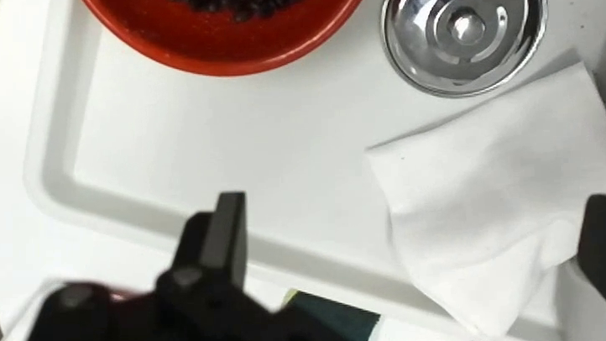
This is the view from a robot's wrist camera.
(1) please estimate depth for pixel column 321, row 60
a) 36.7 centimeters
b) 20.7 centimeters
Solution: a
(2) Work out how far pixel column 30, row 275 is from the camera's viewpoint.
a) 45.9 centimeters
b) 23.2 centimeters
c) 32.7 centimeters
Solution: a
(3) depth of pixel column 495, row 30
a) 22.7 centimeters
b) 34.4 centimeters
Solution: b
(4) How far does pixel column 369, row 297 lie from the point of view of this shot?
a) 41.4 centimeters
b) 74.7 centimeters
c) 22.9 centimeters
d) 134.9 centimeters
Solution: a
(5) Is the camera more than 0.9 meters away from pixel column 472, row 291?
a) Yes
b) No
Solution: b
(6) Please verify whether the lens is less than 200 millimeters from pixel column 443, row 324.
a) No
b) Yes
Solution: a
